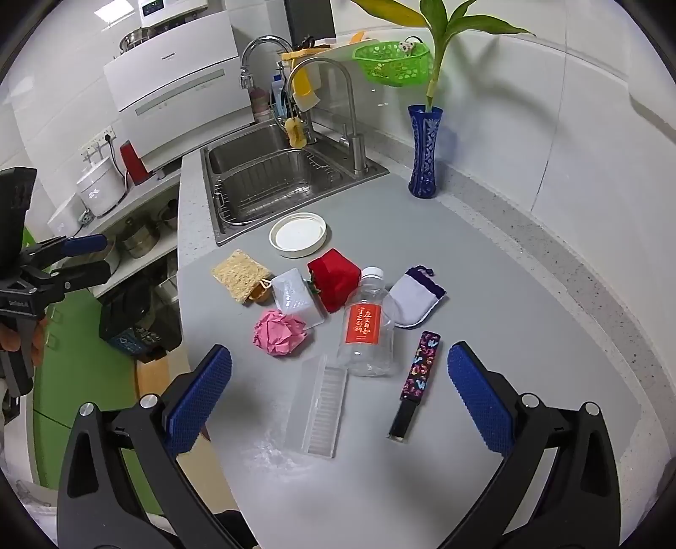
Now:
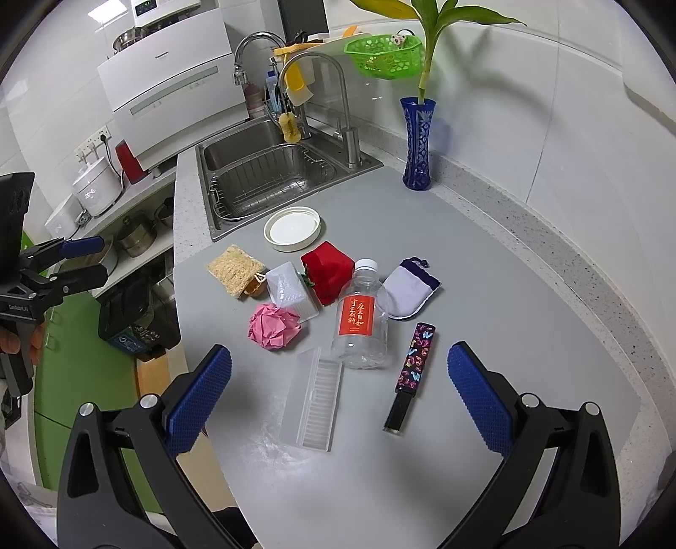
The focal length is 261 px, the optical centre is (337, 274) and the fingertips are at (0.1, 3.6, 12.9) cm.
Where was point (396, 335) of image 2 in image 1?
[402, 344]
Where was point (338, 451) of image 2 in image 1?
[342, 457]
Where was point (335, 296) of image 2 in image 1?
[341, 303]
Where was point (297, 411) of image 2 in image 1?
[303, 418]
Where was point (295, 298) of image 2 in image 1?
[301, 305]
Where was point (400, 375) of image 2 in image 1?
[406, 383]
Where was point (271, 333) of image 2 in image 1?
[276, 340]
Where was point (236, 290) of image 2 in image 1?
[241, 296]
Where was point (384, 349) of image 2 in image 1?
[390, 358]
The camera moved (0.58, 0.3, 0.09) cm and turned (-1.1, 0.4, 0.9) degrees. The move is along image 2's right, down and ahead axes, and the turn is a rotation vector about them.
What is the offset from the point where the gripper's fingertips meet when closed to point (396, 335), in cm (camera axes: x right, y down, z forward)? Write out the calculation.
Match in image 1: (402, 344)
Lens distortion: small
Without the rotation = (402, 344) rotated by (1.1, -0.4, -0.9) degrees = (401, 338)
Parallax in x = 401 - 396 = 5 px, too small to triangulate
Depth ≈ 29.9 cm
Right of the camera ≈ 7.1 cm
Down from the camera ≈ 7.3 cm
Offset = (right, down, depth) - fingertips = (7.1, 7.3, 29.9) - (0.1, 3.6, 12.9) = (7.0, 3.7, 17.0) cm
If I closed now, would that point be between the fingertips? no
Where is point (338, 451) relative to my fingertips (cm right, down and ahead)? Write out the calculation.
Match in image 1: (342, 457)
Lens distortion: too large to triangulate
Depth ≈ 22.4 cm
Right of the camera ≈ 0.1 cm
Down from the camera ≈ 18.4 cm
Offset = (right, down, depth) - fingertips = (0.1, 18.4, 22.4) - (0.1, 3.6, 12.9) = (0.0, 14.8, 9.5) cm
If I closed now, would that point be between the fingertips? no
